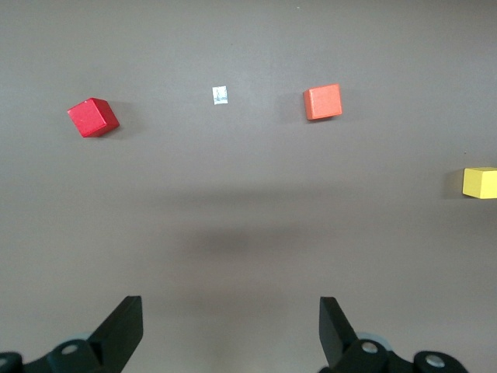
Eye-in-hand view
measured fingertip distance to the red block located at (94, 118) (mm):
446
